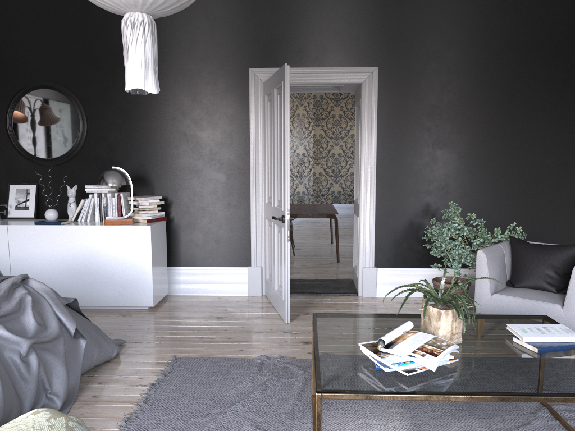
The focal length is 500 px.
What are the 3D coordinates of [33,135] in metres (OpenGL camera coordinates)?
(-2.83, 1.00, -5.56)

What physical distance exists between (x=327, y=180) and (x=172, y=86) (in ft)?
30.8

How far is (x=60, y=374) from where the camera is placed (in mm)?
3122

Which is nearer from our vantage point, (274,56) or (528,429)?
(528,429)

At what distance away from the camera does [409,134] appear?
544 centimetres

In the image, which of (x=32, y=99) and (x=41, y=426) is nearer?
(x=41, y=426)

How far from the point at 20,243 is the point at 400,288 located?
4070mm

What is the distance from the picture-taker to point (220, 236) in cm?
566

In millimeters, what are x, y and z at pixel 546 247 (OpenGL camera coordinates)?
(2137, -185, -4115)

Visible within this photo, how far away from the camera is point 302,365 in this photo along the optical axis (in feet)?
12.2

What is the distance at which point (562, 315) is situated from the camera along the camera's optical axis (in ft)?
12.1

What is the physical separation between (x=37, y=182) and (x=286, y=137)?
3090 mm

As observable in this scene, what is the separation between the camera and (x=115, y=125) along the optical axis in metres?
5.54

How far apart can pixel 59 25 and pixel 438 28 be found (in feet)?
13.4

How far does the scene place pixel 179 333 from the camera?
4.43 meters

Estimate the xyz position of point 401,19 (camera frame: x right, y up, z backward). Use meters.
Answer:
(1.22, 2.19, -5.30)

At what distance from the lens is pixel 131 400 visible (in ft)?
10.4

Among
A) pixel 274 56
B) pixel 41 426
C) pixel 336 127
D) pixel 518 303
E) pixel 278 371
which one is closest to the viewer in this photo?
pixel 41 426

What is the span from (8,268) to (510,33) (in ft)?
19.0

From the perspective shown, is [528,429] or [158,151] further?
[158,151]

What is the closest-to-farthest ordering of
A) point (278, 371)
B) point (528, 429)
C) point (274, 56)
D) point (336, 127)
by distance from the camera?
point (528, 429) < point (278, 371) < point (274, 56) < point (336, 127)

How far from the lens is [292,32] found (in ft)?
17.6

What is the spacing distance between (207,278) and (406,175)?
2.52 m
